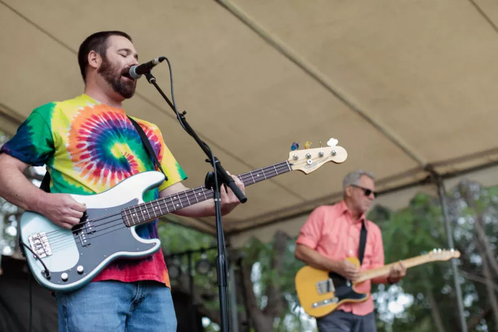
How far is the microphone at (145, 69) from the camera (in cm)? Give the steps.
Edges: (128, 71), (165, 58)
Real size across the view ~ 15.4 cm
Apparent size = sqrt((165 - 128)**2 + (71 - 58)**2) = 39 px
Focal length ~ 600 px
Depth = focal length * real size / apparent size = 600 * 15.4 / 39 = 236.9 cm
